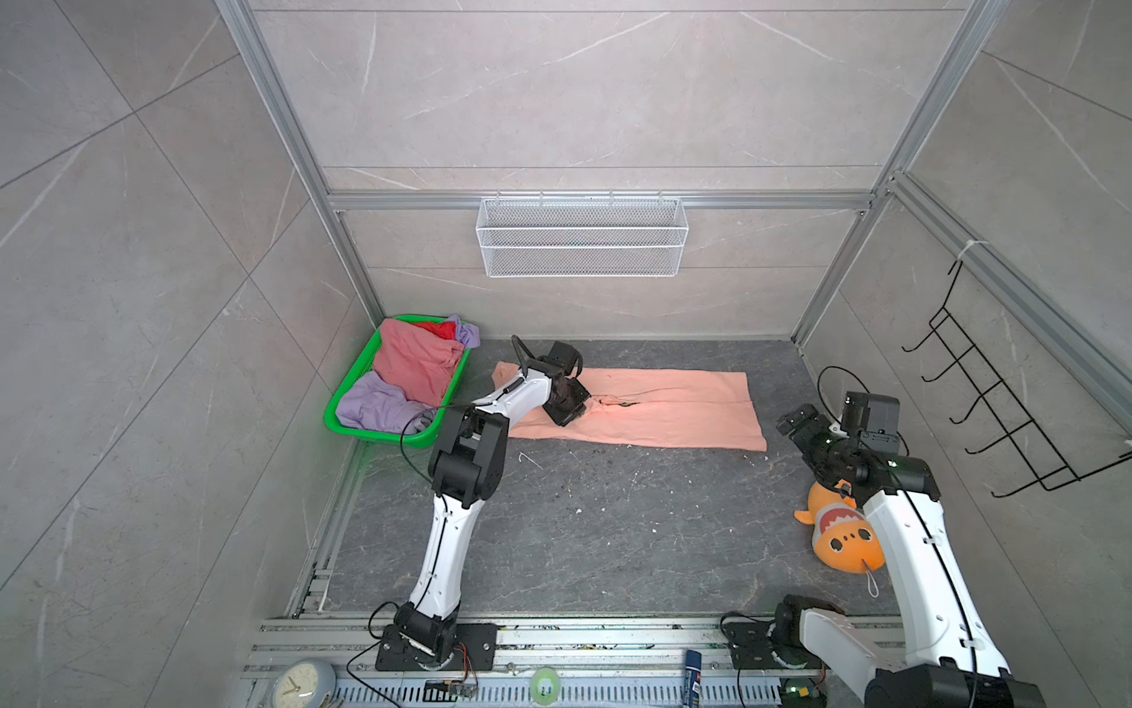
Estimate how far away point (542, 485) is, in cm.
94.9
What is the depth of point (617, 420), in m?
1.046
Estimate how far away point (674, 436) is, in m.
1.021
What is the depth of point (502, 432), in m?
0.602
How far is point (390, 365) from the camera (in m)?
1.067
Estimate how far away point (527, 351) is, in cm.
97.5
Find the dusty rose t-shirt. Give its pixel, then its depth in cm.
(424, 361), 106.0 cm
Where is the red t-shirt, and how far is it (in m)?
(444, 330), 1.082 m
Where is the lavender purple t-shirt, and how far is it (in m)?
(375, 403), 1.003 m
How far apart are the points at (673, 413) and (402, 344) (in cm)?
69.8
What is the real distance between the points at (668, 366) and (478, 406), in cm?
66.9
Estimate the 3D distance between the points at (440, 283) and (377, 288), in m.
0.177
